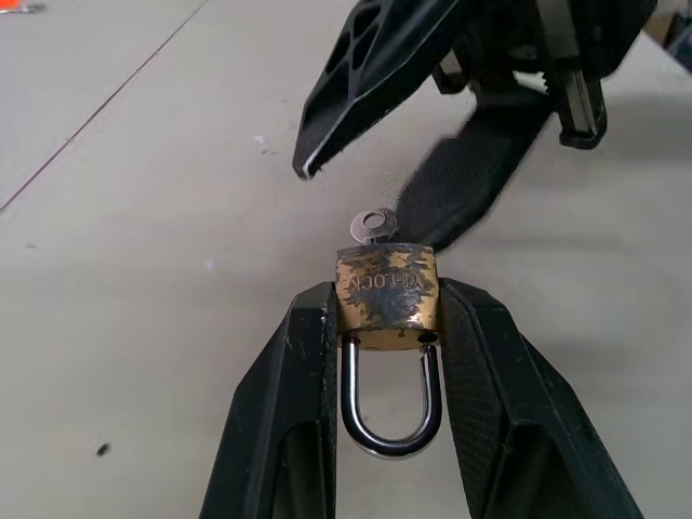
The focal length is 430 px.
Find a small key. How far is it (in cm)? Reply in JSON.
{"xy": [373, 228], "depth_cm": 10.5}
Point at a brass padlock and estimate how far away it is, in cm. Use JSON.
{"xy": [387, 294], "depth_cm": 9.1}
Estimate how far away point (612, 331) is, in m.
0.143
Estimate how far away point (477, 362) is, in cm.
6.9
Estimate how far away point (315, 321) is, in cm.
7.6
